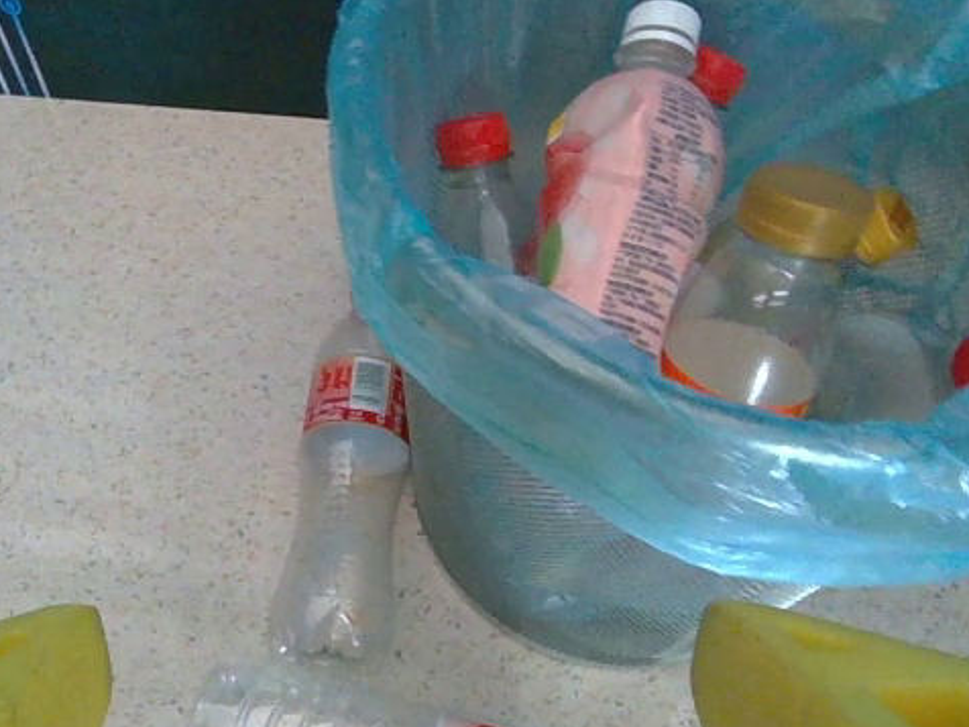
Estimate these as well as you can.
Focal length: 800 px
In the camera image, which way does the gripper travel when it goes straight from the white cap seen at x=662, y=19 over to the bottle seen at x=332, y=603: right or left?
1) right
2) left
=> 2
Is it wrong to say that the bottle seen at x=332, y=603 sits left of the white cap seen at x=662, y=19 from the camera's point of view?
1) no
2) yes
=> 1
Scanning the photo from top to bottom, do you reach the white cap seen at x=662, y=19 before the bottle seen at x=332, y=603?
1) no
2) yes
=> 2
